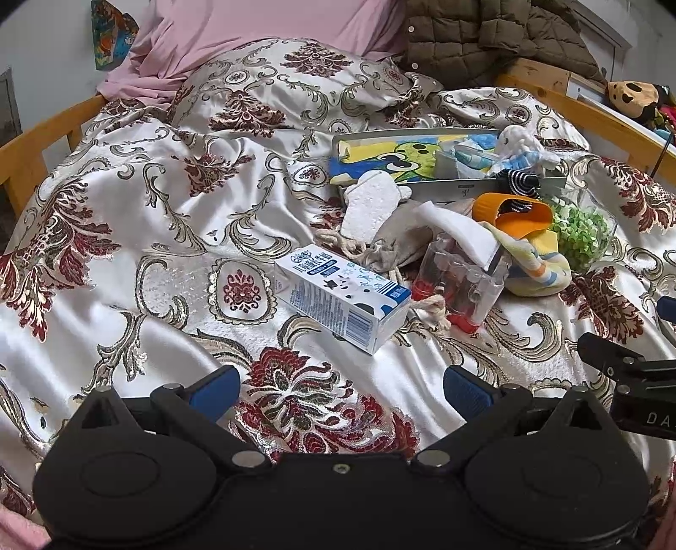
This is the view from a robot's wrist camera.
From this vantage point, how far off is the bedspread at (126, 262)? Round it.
Seen from the camera, the bedspread at (126, 262) lies at a depth of 22 cm.

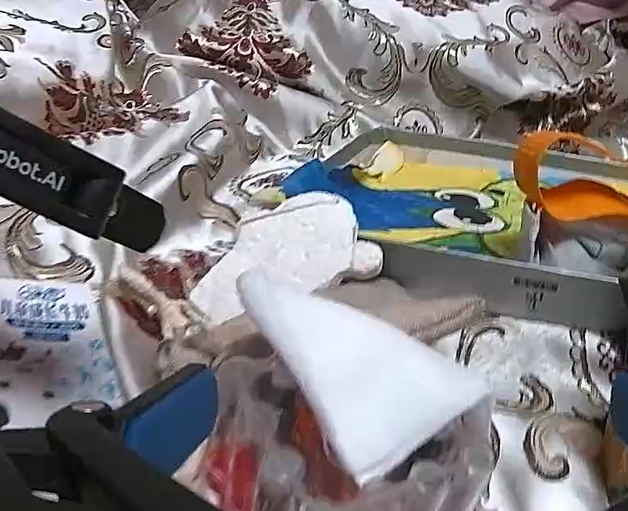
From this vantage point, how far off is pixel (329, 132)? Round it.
Seen from the camera, pixel (329, 132) lies at a depth of 62 cm.

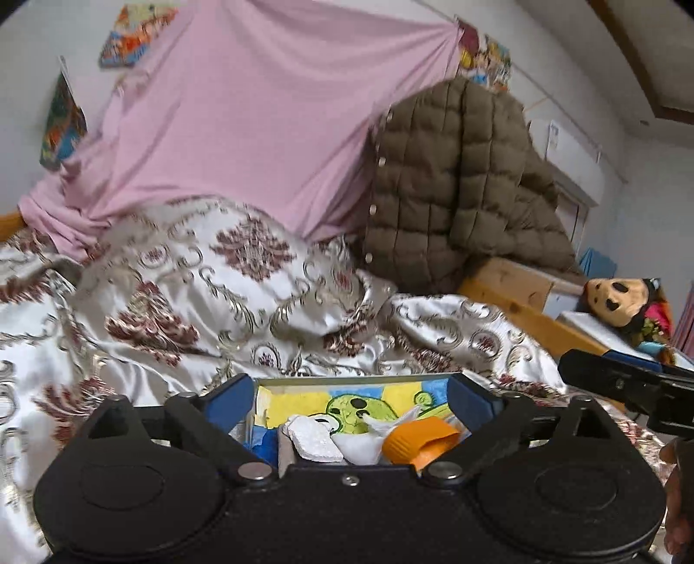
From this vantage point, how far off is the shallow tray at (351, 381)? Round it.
Seen from the camera, the shallow tray at (351, 381) lies at a depth of 52 cm.

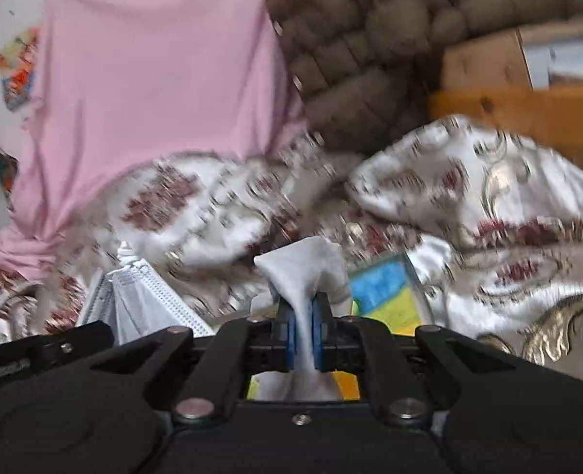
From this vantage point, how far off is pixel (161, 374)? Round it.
Seen from the camera, pixel (161, 374) lies at a depth of 7 cm.

